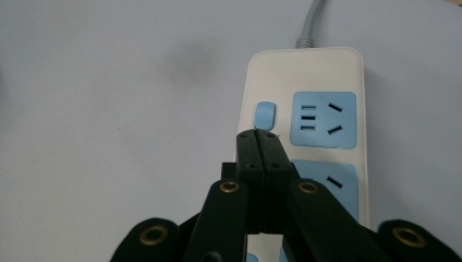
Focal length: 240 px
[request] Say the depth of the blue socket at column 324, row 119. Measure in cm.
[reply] about 13 cm
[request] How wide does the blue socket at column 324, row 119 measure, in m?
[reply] about 0.03 m
